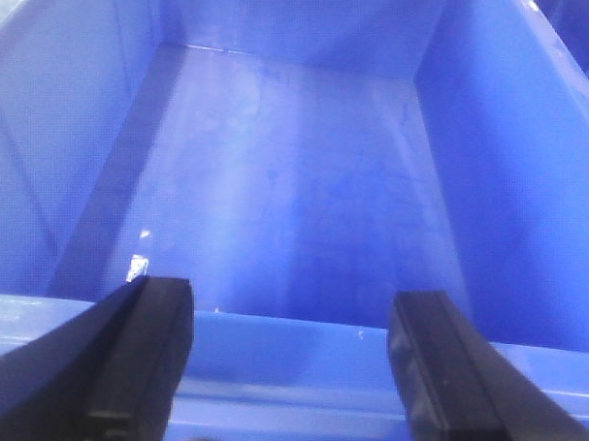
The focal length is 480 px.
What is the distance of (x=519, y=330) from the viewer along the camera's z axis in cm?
31.4

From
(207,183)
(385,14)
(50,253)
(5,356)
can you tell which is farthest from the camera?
(385,14)

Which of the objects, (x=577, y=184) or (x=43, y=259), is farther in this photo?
(x=43, y=259)

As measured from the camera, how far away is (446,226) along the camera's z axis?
432mm

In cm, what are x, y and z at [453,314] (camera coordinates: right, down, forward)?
(3.4, 2.0, 10.4)

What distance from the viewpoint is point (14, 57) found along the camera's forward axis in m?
0.26

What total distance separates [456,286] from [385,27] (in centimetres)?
30.8

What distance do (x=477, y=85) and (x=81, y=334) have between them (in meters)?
0.41

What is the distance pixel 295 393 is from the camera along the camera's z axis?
0.17 m

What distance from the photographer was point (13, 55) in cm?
25.6

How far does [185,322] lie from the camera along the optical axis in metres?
0.11

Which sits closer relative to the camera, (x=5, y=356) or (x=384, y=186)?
(x=5, y=356)

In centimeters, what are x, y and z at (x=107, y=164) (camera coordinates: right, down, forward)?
(-16.3, -4.9, 41.4)

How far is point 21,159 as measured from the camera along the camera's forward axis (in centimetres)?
27.7

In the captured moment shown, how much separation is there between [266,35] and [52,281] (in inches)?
13.96

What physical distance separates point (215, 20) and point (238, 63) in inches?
2.01

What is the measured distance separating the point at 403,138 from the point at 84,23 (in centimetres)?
31.9

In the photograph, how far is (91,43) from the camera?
14.07 inches

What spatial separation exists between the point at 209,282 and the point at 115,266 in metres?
0.07

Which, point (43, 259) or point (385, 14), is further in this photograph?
point (385, 14)

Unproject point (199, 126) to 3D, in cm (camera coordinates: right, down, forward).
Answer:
(-9.4, -9.3, 46.7)

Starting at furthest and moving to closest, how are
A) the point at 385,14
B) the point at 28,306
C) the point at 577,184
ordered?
1. the point at 385,14
2. the point at 577,184
3. the point at 28,306

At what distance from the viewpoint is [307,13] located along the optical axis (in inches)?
20.53
